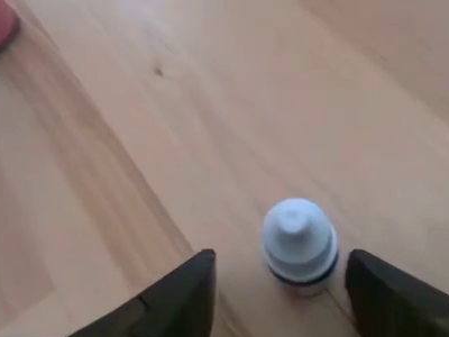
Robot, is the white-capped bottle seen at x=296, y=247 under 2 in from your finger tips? Yes
